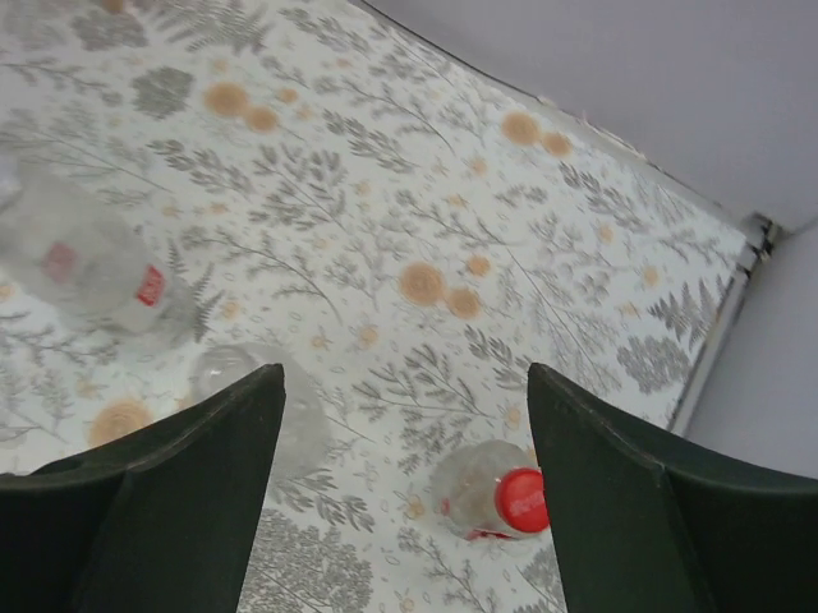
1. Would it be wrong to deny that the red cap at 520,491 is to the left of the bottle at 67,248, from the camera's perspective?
no
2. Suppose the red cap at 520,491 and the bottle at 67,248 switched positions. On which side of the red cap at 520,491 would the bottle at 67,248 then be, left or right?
right
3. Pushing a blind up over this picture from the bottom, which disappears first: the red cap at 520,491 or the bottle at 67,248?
the red cap
